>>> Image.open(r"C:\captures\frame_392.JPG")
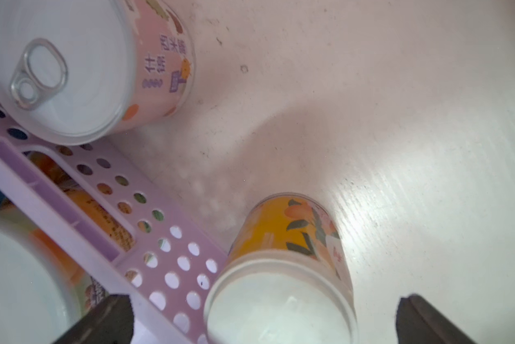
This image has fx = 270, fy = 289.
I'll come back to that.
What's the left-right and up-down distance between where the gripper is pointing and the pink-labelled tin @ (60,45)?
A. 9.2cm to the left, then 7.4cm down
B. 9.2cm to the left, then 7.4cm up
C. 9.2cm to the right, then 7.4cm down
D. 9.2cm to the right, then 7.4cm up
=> B. 9.2cm to the left, then 7.4cm up
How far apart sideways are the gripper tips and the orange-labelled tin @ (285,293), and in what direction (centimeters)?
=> 0.6cm to the right
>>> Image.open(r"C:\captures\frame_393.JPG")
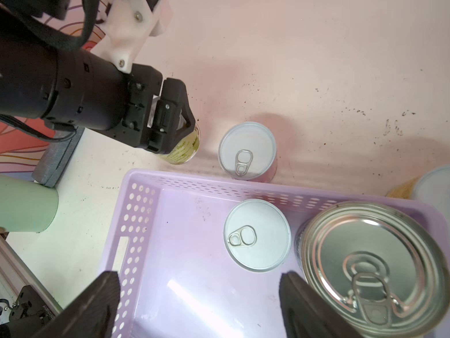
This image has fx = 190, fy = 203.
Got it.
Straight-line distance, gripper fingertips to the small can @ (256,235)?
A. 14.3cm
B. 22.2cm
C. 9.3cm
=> A. 14.3cm
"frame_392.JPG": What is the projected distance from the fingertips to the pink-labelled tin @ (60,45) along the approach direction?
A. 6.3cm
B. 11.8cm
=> A. 6.3cm
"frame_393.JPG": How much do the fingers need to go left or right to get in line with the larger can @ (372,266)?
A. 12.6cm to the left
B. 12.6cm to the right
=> B. 12.6cm to the right
